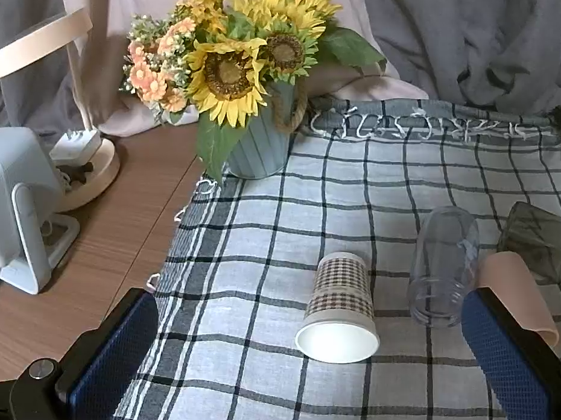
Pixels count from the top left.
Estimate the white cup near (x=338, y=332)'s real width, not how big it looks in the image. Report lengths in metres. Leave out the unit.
0.058
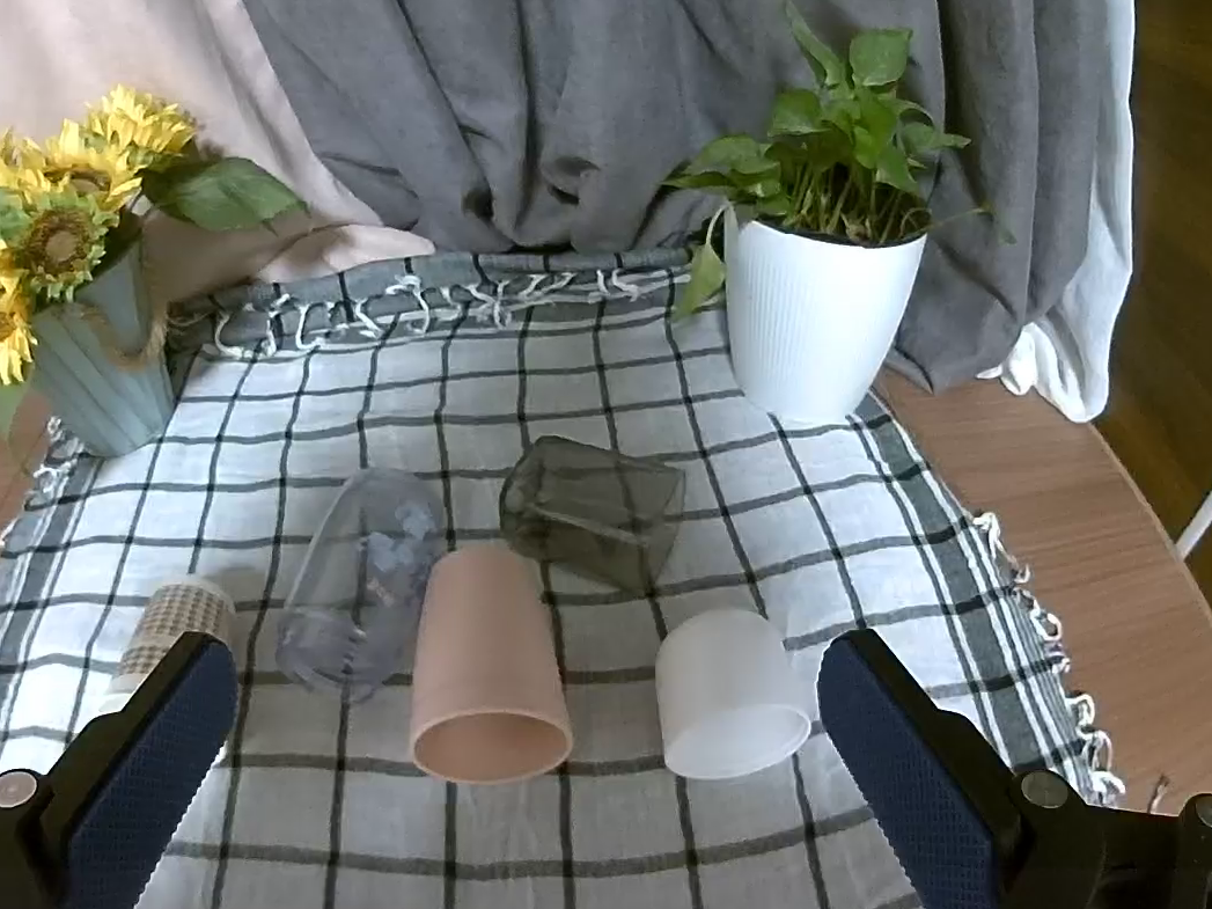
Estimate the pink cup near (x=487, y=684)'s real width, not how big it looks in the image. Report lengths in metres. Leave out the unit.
0.066
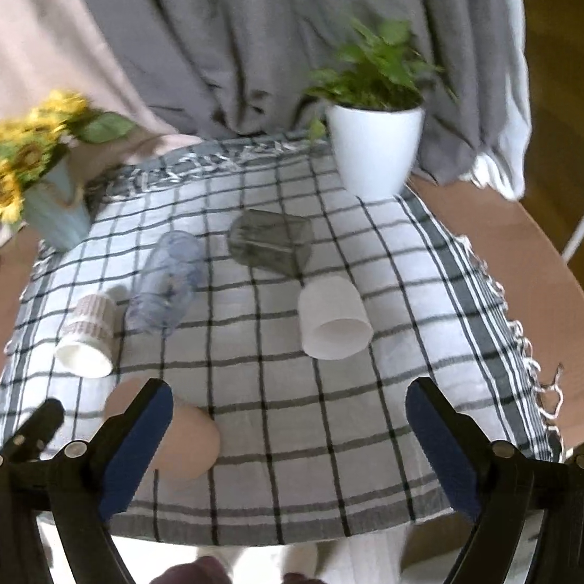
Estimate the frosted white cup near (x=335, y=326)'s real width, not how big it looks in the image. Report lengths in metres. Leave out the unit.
0.064
